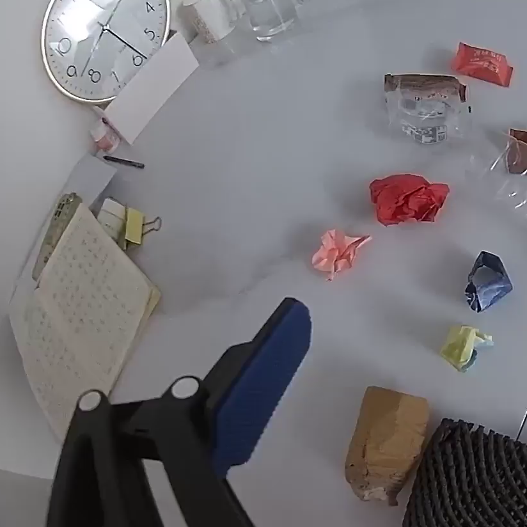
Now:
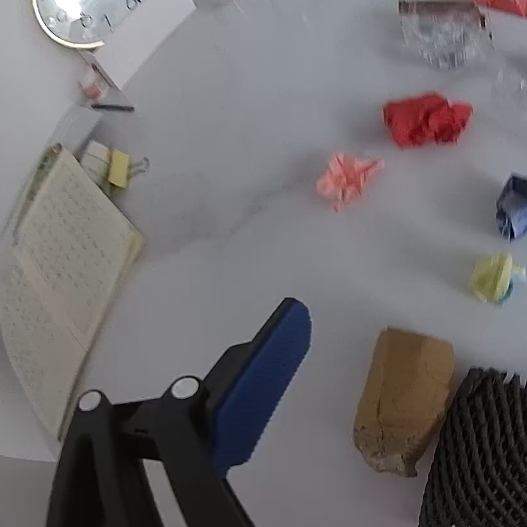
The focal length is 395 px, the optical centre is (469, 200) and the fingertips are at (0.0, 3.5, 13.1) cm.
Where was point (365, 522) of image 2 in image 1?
out of view
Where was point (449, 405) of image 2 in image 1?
[424, 449]
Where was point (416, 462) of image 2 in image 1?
[397, 494]
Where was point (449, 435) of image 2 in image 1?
[423, 473]
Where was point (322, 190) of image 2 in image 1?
[316, 264]
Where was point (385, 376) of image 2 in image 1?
[369, 426]
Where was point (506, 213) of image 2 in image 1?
[474, 288]
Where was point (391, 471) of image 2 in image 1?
[375, 500]
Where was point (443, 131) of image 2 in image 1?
[422, 210]
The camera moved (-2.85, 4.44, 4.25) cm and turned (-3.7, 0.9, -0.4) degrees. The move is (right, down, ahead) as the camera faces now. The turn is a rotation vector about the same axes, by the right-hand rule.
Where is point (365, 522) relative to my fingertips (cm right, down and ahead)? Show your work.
In image 1: out of view, so can't triangulate
Depth ≈ 21.1 cm
Right of the camera ≈ -7.6 cm
Down from the camera ≈ 23.7 cm
Offset = (right, down, depth) - fingertips = (-7.6, 23.7, 21.1) - (0.0, 3.5, 13.1) = (-7.6, 20.2, 8.0) cm
Between the fingers? no
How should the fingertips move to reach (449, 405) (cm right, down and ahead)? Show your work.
In image 1: (424, 449)
Lens distortion: too large to triangulate
Depth ≈ 24.1 cm
Right of the camera ≈ -1.3 cm
Down from the camera ≈ 13.9 cm
Offset = (right, down, depth) - fingertips = (-1.3, 13.9, 24.1) - (0.0, 3.5, 13.1) = (-1.3, 10.4, 11.0) cm
Between the fingers? no
